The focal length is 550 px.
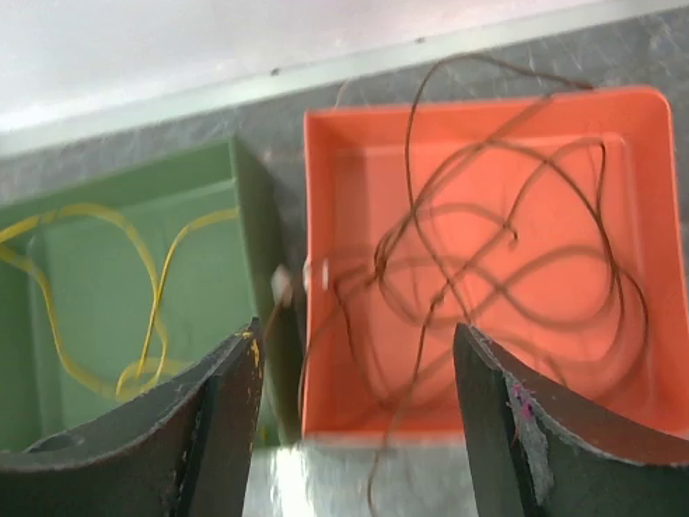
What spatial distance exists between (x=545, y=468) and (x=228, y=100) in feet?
1.238

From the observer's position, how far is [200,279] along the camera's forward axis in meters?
0.379

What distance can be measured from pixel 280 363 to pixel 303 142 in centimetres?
15.9

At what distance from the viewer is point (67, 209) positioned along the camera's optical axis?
1.225 ft

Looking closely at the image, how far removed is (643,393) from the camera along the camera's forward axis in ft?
1.023

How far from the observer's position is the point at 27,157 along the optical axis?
43.1 cm

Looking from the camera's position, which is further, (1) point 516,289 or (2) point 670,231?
(1) point 516,289

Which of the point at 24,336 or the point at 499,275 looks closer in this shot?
the point at 499,275

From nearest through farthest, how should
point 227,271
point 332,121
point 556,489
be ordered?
point 556,489 → point 332,121 → point 227,271

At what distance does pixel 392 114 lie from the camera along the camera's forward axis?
1.040 ft

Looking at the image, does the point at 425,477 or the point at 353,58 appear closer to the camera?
the point at 425,477

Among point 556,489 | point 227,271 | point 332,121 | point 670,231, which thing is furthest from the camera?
point 227,271

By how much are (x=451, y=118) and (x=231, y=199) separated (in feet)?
0.525

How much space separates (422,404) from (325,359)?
0.229 feet

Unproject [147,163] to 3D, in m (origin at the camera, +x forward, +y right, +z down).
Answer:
(0.339, -0.120, -0.058)

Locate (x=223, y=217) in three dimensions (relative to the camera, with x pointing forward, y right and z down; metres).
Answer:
(0.383, -0.084, -0.028)

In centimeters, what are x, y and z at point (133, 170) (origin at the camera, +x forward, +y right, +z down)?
(34.3, -13.0, -5.5)

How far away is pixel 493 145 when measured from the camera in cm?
35.2

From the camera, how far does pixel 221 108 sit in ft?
1.324

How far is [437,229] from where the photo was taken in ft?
1.153

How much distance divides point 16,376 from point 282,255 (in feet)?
0.647

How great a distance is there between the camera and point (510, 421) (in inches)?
3.65

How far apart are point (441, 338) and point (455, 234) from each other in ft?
0.218
